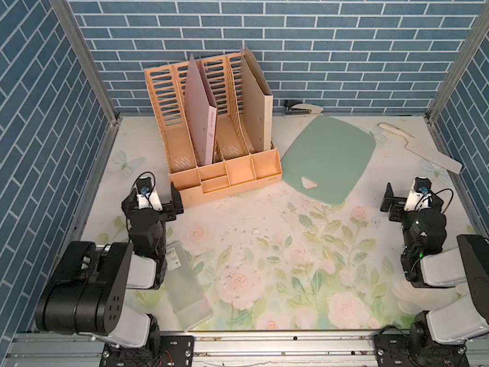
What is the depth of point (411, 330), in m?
0.70
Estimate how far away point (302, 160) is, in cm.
110.2
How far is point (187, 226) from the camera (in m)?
0.96
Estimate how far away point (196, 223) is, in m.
0.96
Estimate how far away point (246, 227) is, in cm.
95.5
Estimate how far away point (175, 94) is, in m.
1.03
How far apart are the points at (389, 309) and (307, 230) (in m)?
0.28
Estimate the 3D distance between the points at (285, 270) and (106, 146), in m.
0.77
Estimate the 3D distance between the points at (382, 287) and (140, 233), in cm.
60.7
